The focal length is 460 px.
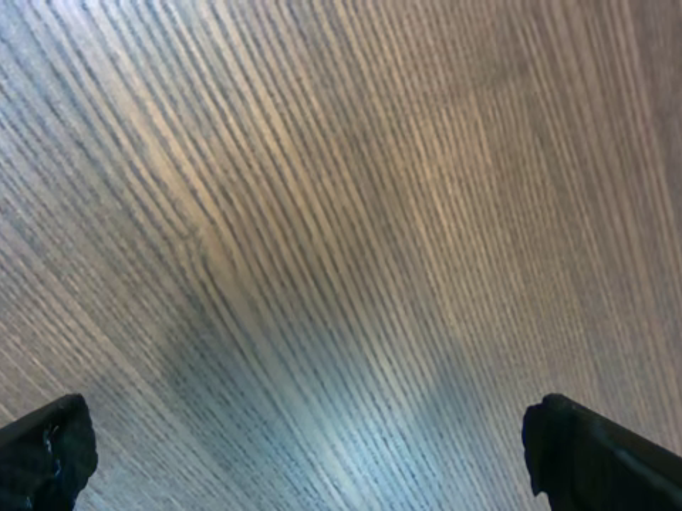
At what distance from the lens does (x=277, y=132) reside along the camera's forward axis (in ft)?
0.363

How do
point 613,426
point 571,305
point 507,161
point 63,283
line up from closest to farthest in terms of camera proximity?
point 613,426 → point 63,283 → point 507,161 → point 571,305

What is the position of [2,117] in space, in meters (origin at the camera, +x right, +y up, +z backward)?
(-0.072, 0.030, -0.094)

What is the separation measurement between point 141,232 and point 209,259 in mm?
18

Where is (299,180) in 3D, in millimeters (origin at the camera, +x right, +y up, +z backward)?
(-11, 19, -116)

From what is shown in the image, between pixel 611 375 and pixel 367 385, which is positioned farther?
pixel 611 375

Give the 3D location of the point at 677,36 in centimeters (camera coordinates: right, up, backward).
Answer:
(9.3, 6.1, -13.2)

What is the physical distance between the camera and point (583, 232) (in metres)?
0.144

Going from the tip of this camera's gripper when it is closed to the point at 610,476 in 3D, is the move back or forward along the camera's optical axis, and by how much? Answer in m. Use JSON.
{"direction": "back", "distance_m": 0.021}

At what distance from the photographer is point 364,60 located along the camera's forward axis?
0.364ft

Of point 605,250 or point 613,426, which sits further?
point 605,250

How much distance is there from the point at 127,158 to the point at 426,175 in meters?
0.075

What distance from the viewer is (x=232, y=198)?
11.2 cm

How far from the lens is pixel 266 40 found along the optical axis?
10.4cm

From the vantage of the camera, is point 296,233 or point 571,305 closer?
point 296,233

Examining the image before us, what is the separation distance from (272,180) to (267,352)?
0.048 meters

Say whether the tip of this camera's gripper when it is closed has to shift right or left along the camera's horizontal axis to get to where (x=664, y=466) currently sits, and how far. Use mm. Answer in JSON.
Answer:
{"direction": "right", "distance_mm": 51}

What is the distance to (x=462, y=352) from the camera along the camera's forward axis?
0.146 m

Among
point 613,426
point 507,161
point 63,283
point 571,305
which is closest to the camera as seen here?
point 613,426

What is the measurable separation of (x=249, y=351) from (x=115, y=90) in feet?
0.239

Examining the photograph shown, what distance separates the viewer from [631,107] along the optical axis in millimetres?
135

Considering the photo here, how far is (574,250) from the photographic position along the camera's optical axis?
0.477ft

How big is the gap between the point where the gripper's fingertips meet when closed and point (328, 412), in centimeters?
4.6

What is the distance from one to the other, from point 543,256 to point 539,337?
0.028 metres

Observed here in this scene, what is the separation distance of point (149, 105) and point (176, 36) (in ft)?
0.053

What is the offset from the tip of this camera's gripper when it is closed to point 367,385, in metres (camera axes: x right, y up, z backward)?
(0.014, -0.005, -0.045)

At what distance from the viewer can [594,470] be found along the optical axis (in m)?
0.078
